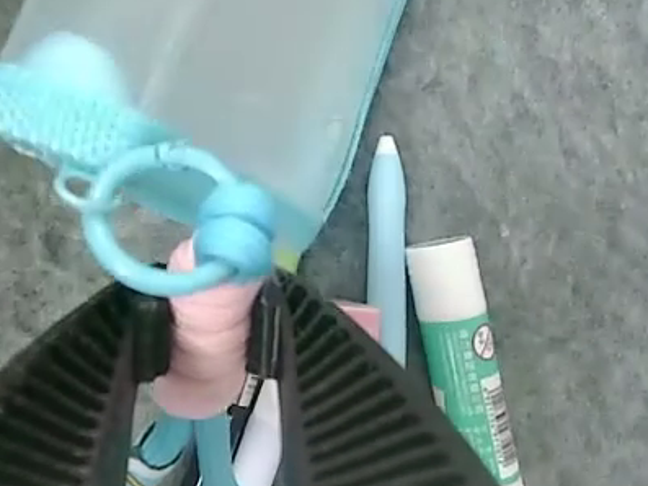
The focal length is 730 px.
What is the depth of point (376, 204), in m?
0.22
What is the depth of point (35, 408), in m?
0.09
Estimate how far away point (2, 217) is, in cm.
20.4
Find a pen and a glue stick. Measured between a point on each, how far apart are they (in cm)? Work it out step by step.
Pen: pixel (384, 253), depth ≈ 21.5 cm
Glue stick: pixel (461, 351), depth ≈ 20.7 cm
Offset across the image ≈ 3.3 cm
Depth offset = 21.5 - 20.7 = 0.8 cm
Total distance = √(offset across the image² + depth offset²) = √(3.3² + 0.8²) = 3.4 cm
